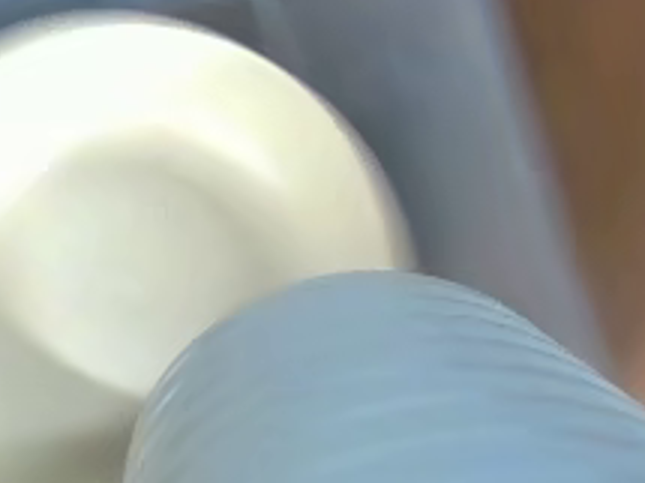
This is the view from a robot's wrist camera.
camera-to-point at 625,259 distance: 52.6 centimetres.
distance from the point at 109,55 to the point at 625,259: 28.2 centimetres.
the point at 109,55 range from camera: 38.5 centimetres.
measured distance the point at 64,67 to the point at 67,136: 3.1 centimetres.
